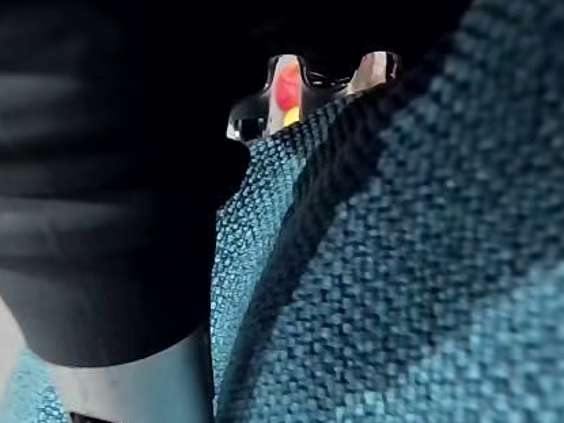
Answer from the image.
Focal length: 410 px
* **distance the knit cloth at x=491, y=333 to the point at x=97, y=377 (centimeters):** 6
